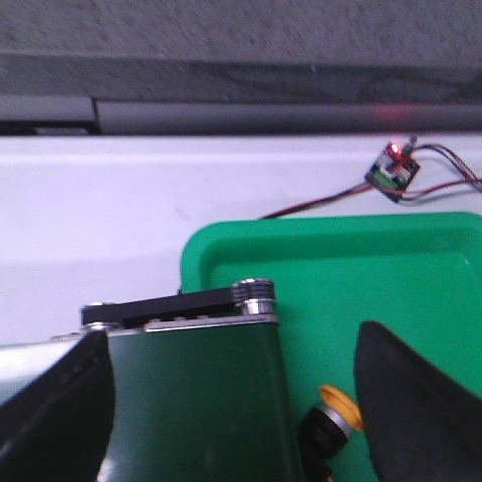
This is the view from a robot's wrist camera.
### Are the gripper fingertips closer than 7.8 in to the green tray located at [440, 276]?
No.

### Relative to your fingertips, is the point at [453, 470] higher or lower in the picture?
Lower.

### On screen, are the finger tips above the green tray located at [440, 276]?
No.

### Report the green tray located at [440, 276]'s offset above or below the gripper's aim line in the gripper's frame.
Down: 4.0 in.

